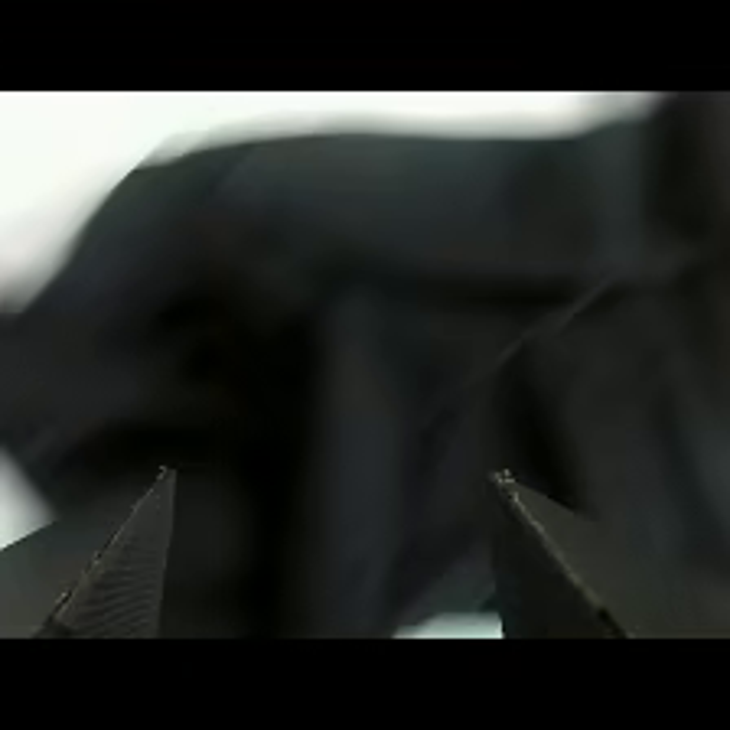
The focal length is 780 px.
Estimate how far from the lens the surface at <578, 112> is. (Unit: centimeters)
Answer:
37.9 cm
Depth reading at the surface at <89, 171>, in centimeters?
Answer:
25.9 cm
distance camera the surface at <24, 141>
(Unit: centimeters)
Answer:
24.7 cm
How far back from the lens is the surface at <24, 229>, in centimeters?
Answer:
25.0 cm
Please report the distance between the lens and the surface at <578, 122>. (Unit: centimeters)
Answer:
37.8 cm
